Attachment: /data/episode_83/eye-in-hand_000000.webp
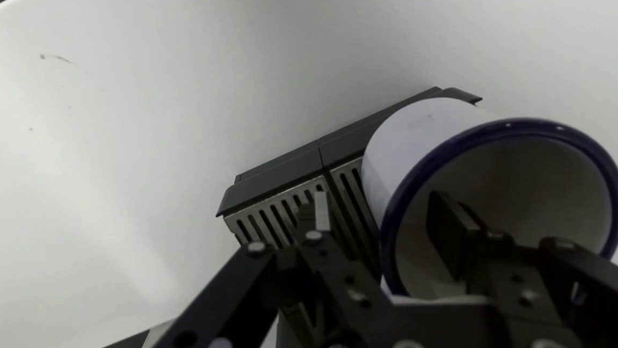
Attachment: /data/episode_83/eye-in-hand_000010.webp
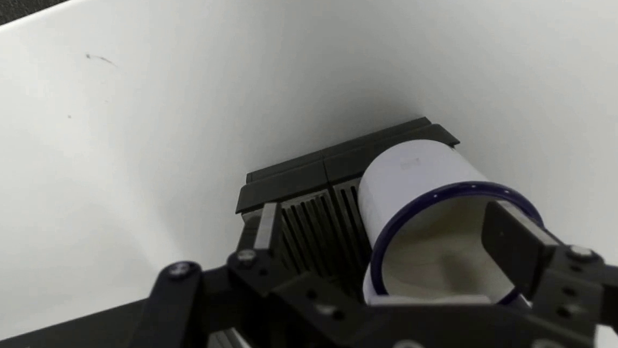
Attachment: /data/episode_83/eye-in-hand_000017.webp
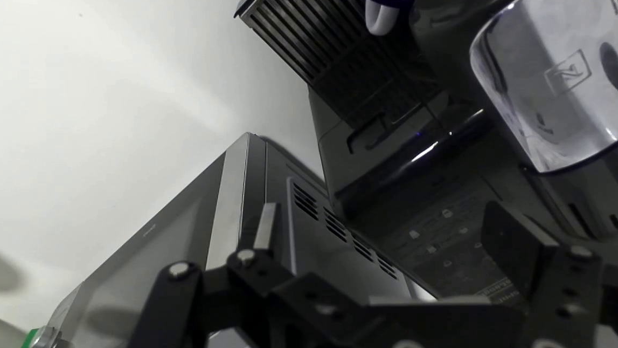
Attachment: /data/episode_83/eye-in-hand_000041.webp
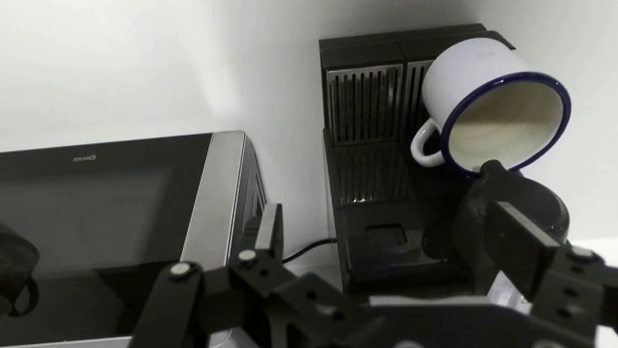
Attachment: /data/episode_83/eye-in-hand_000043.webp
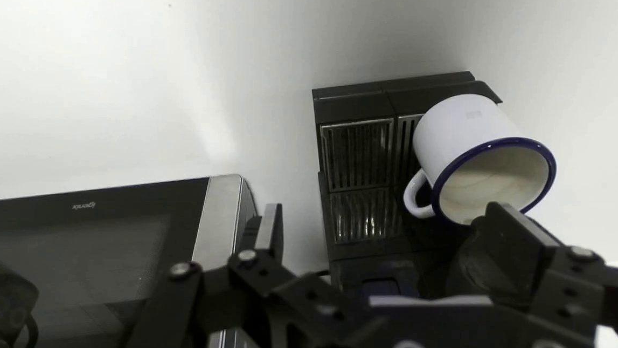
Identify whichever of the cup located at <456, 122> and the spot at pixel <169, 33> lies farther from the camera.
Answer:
the spot at pixel <169, 33>
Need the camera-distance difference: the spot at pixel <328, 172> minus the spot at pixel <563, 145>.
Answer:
around -9.3 cm
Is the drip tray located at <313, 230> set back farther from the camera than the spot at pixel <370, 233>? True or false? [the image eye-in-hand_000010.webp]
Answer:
true
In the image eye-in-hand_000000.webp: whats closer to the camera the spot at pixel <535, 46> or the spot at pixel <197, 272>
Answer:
the spot at pixel <535, 46>
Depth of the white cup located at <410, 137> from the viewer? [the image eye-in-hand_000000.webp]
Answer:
around 16.0 cm
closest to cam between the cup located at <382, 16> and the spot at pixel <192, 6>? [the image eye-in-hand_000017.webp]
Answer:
the cup located at <382, 16>
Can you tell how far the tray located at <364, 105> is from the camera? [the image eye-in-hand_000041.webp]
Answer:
around 34.6 cm
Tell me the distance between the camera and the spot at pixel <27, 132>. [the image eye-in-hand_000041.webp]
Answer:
around 43.6 cm
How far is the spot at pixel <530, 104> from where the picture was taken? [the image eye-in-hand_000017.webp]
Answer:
around 15.5 cm
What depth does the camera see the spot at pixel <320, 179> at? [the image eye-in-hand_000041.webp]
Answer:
around 50.7 cm
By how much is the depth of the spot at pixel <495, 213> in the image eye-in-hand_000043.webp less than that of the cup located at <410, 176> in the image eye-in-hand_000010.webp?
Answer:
5.5 cm
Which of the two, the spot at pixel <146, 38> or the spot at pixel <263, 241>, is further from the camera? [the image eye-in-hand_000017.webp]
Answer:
the spot at pixel <146, 38>
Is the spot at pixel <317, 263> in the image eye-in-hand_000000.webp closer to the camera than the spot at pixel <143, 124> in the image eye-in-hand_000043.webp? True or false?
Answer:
true
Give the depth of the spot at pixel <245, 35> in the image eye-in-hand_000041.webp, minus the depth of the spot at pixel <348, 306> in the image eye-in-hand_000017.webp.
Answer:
28.8 cm
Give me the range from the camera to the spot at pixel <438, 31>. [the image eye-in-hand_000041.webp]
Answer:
around 36.7 cm
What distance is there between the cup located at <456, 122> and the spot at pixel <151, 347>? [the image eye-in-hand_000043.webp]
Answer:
around 27.2 cm
